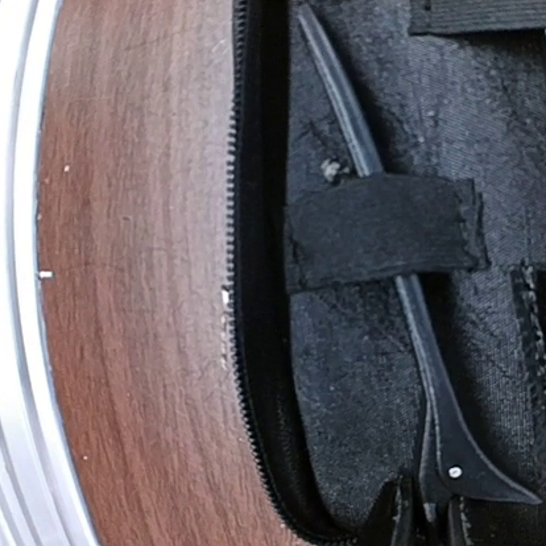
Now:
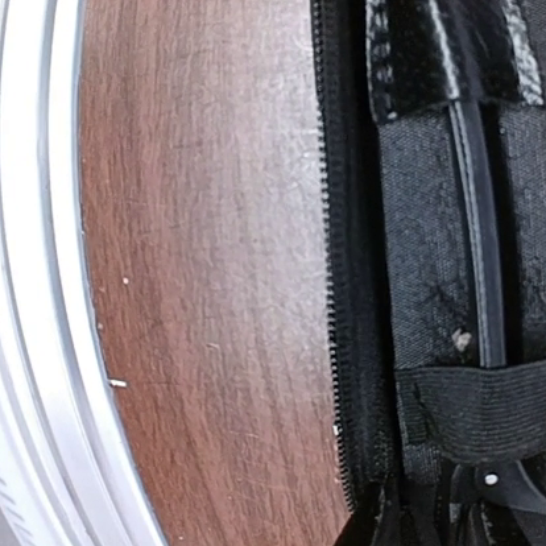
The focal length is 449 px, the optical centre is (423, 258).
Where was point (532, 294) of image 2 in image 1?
[396, 127]
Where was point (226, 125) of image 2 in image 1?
[165, 27]
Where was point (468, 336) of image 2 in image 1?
[337, 166]
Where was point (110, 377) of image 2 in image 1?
[39, 269]
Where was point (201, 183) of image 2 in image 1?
[139, 74]
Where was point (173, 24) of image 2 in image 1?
out of view
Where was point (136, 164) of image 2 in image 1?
[92, 66]
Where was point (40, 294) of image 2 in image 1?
out of view
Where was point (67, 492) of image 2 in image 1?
out of view
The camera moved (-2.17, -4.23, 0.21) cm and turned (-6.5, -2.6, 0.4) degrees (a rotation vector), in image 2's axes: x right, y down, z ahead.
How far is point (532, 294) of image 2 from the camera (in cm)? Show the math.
Same point in image 1: (396, 127)
Lens distortion: small
Corrected for the turn = (396, 127) rotated by (6.5, 2.6, -0.4) degrees = (415, 70)
Disparity in y = 70 − 294 = -224 px
Pixels from centre = 70 − 258 = -188 px
Depth = (focal length × move down − pixels from centre × move ahead) ÷ disparity = (449 × (-4.23) − (-188) × 0.21) ÷ (-224) = (-1899.27 − (-39.48)) ÷ (-224) = -1859.79 ÷ (-224) = 8.3 cm
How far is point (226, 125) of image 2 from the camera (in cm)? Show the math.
Same point in image 1: (165, 27)
Lens distortion: too large to triangulate
Depth by eye ≈ 8.7 cm
